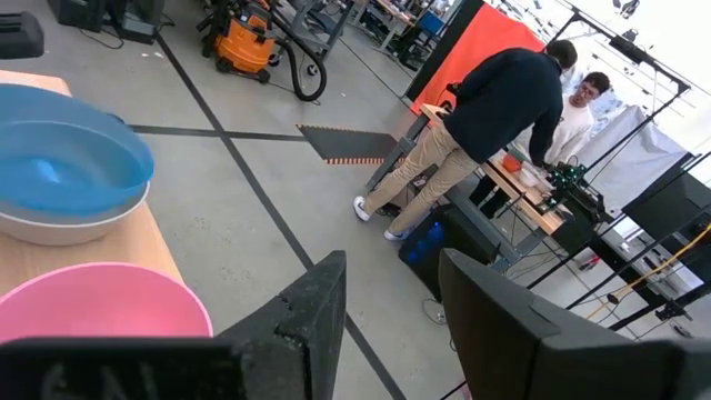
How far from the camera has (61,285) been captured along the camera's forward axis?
298mm

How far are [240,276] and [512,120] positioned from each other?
5.185ft

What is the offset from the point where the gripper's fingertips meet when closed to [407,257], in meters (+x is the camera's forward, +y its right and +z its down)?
(2.418, 0.331, 0.368)

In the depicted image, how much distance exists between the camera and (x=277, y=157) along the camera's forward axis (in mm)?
2619

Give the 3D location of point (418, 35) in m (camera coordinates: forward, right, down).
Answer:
(6.347, 1.060, -2.974)

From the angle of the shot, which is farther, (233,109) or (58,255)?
(233,109)

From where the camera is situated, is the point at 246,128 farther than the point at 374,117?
No

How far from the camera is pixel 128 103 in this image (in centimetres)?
215.8

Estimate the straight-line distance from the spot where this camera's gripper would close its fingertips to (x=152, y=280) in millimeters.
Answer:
305

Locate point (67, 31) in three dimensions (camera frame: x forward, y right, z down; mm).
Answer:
(2348, -1929, -1129)

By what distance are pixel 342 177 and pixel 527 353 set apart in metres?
2.867

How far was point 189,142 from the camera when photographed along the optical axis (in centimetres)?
220.6

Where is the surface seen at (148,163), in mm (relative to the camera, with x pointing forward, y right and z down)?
(429, -254, -46)

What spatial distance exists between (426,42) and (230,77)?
4.338 m

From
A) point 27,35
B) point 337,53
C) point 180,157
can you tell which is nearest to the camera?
point 27,35

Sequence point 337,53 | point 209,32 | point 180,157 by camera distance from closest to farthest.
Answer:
point 180,157, point 209,32, point 337,53

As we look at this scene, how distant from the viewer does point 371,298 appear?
210.9cm

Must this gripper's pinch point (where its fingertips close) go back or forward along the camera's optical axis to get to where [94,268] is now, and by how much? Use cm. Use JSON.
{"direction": "forward", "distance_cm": 20.3}

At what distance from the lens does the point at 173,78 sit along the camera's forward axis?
2621 mm

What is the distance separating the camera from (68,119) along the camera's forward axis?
419 millimetres

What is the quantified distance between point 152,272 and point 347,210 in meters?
2.293

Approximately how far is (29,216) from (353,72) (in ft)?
16.905

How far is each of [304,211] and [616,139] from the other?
236.4cm

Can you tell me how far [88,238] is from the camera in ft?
1.314

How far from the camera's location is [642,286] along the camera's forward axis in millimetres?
2054

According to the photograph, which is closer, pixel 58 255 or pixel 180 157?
pixel 58 255

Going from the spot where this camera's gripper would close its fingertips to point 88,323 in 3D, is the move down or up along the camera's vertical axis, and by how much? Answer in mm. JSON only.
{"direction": "down", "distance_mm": 93}
